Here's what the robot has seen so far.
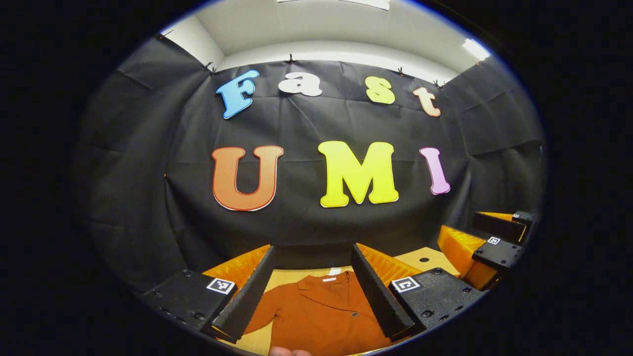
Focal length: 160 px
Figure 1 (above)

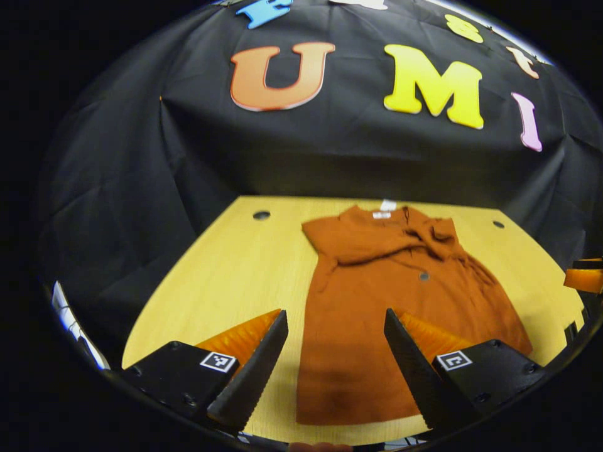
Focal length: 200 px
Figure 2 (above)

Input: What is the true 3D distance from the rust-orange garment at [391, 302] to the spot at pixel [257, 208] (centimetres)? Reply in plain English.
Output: The spot at pixel [257, 208] lies at a distance from the rust-orange garment at [391, 302] of about 46.7 centimeters.
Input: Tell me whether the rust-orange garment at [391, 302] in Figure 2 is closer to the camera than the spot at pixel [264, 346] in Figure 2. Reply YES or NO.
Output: NO
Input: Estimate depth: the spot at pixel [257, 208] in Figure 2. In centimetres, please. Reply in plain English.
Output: Relative to the camera, the spot at pixel [257, 208] in Figure 2 sits at a depth of 59.7 centimeters.
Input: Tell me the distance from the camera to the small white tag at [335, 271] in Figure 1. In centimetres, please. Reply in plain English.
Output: Measured from the camera, the small white tag at [335, 271] in Figure 1 is 57.5 centimeters away.
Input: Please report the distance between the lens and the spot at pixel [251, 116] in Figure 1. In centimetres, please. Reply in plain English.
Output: Relative to the camera, the spot at pixel [251, 116] in Figure 1 sits at a depth of 62.6 centimeters.
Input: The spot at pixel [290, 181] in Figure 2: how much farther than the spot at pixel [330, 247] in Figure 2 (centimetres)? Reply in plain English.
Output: Seen from the camera, the spot at pixel [290, 181] in Figure 2 lies further off than the spot at pixel [330, 247] in Figure 2 by about 19.7 centimeters.
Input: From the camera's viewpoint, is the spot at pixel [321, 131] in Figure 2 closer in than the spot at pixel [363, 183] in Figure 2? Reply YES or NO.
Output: YES
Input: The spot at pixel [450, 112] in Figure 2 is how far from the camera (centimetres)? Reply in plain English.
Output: The distance from the camera to the spot at pixel [450, 112] in Figure 2 is 33.4 centimeters.
